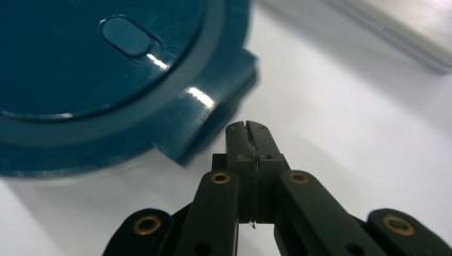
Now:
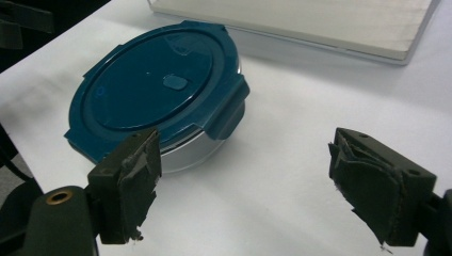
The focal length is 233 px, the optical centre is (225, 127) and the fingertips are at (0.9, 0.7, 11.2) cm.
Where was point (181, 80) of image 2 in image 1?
[139, 35]
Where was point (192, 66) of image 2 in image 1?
[163, 10]
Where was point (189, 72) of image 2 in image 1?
[156, 20]
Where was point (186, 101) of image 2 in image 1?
[145, 87]
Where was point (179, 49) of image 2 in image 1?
out of view
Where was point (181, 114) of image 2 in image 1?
[133, 113]
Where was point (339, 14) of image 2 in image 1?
out of view
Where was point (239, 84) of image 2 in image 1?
[246, 76]
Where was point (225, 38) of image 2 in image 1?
out of view
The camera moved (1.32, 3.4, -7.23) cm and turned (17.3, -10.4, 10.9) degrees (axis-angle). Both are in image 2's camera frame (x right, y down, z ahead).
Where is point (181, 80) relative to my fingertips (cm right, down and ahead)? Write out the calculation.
In image 1: (139, 35)
Lens distortion: small
With the camera's turn undone = (139, 35) rotated by (-17.3, 10.4, -10.9) degrees = (180, 124)
Shift in y = 124 - 80 = 44 px
Pixels from centre = 124 - 127 = -3 px
Depth = (focal length * move down - pixels from centre * move ahead) / shift = (233 * 3.4 - (-3) * (-7.23)) / 44 = (792.2 - 21.69) / 44 = 770.51 / 44 = 17.5 cm
Right of the camera = (x - centre x) * depth / focal length = (181 - 225) * 17.5 / 233 = -3.3 cm
Down from the camera = (y - centre y) * depth / focal length = (80 - 127) * 17.5 / 233 = -3.5 cm
From the fingertips = (right, down, depth) - fingertips = (-3.3, -3.5, 17.5) - (0.9, 0.7, 11.2) = (-4.2, -4.2, 6.3) cm
Would the fingertips close on that exact spot? no
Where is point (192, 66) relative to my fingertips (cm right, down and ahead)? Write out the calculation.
In image 1: (163, 10)
Lens distortion: small
With the camera's turn undone = (163, 10) rotated by (-17.3, 10.4, -10.9) degrees = (198, 99)
Shift in y = 99 - 66 = 33 px
Pixels from centre = 99 - 127 = -28 px
Depth = (focal length * move down - pixels from centre * move ahead) / shift = (233 * 3.4 - (-28) * (-7.23)) / 33 = (792.2 - 202.44) / 33 = 589.76 / 33 = 17.9 cm
Right of the camera = (x - centre x) * depth / focal length = (192 - 225) * 17.9 / 233 = -2.5 cm
Down from the camera = (y - centre y) * depth / focal length = (66 - 127) * 17.9 / 233 = -4.7 cm
From the fingertips = (right, down, depth) - fingertips = (-2.5, -4.7, 17.9) - (0.9, 0.7, 11.2) = (-3.4, -5.4, 6.7) cm
Would the fingertips close on that exact spot? no
